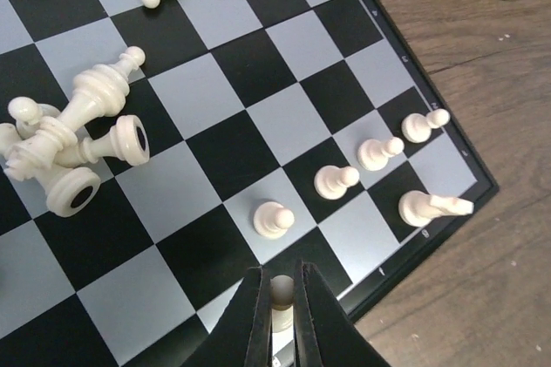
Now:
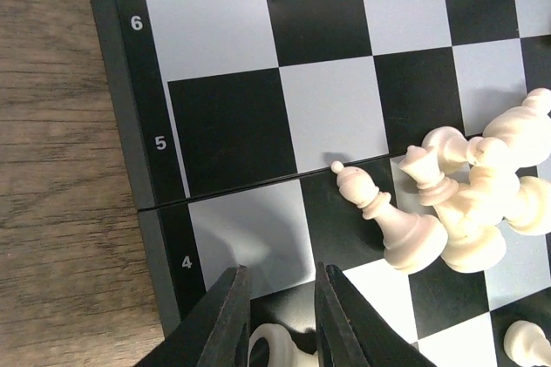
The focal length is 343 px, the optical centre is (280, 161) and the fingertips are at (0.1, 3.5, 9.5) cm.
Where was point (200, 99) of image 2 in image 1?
out of view
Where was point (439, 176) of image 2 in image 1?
[11, 143]
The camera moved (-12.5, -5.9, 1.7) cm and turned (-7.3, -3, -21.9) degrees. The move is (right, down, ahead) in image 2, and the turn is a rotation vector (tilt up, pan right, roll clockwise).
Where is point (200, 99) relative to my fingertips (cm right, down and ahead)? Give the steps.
Same point in image 1: out of view, so can't triangulate
Depth: about 9.4 cm
Right of the camera = (x - centre x) * depth / focal length = (200 - 280) * 9.4 / 343 = -2.2 cm
Down from the camera = (y - centre y) * depth / focal length = (99 - 161) * 9.4 / 343 = -1.7 cm
Offset = (right, down, depth) - fingertips = (-2.2, -1.7, 9.4) - (0.1, 3.5, 9.5) = (-2.3, -5.2, -0.1) cm
Would closing now pinch that exact spot? no
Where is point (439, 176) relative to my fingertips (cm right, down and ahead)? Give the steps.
Same point in image 1: (11, 143)
Lens distortion: small
Corrected for the turn = (11, 143) rotated by (7.3, 3, 21.9) degrees = (64, 5)
Disparity in x = 64 - 439 = -375 px
Pixels from centre = 64 - 280 = -216 px
Depth = (focal length * move right - pixels from centre * move ahead) / disparity = (343 * (-12.5) - (-216) * 1.7) / (-375) = (-4287.5 - (-367.2)) / (-375) = -3920.3 / (-375) = 10.5 cm
Right of the camera = (x - centre x) * depth / focal length = (439 - 280) * 10.5 / 343 = 4.9 cm
Down from the camera = (y - centre y) * depth / focal length = (176 - 161) * 10.5 / 343 = 0.5 cm
Offset = (right, down, depth) - fingertips = (4.9, 0.5, 10.5) - (0.1, 3.5, 9.5) = (4.8, -3.0, 1.0) cm
Would closing now pinch that exact spot? no
